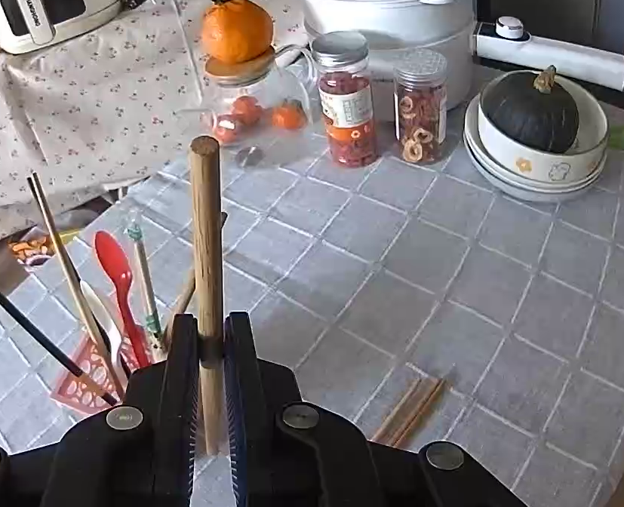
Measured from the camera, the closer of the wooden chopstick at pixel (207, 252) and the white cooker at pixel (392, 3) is the wooden chopstick.
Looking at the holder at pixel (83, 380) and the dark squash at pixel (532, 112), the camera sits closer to the holder.
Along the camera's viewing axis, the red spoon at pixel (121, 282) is 11.6 in out.
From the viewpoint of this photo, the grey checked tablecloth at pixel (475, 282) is 16.2 in away.
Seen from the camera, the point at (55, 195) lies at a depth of 28.0 in.
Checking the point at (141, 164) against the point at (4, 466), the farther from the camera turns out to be the point at (141, 164).
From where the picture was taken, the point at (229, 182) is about 21.2 in away.
